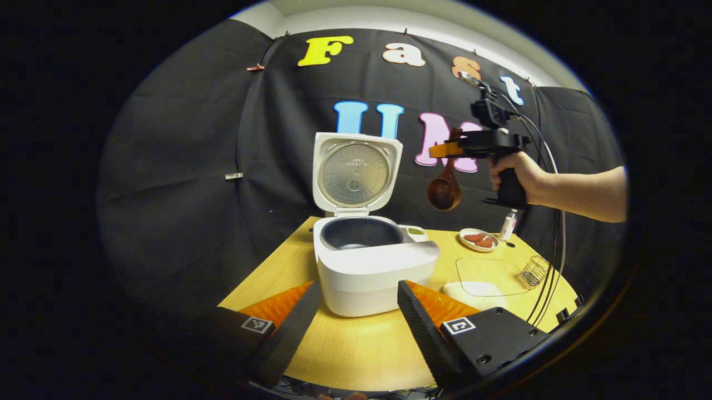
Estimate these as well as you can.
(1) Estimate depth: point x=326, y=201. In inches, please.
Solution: 19 in
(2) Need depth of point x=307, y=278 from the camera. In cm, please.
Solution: 43 cm
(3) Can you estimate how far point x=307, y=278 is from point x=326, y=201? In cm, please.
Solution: 25 cm
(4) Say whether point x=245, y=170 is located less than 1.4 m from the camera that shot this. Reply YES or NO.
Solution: YES
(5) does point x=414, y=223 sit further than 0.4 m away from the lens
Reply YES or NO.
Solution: YES
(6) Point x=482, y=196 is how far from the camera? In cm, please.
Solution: 80 cm
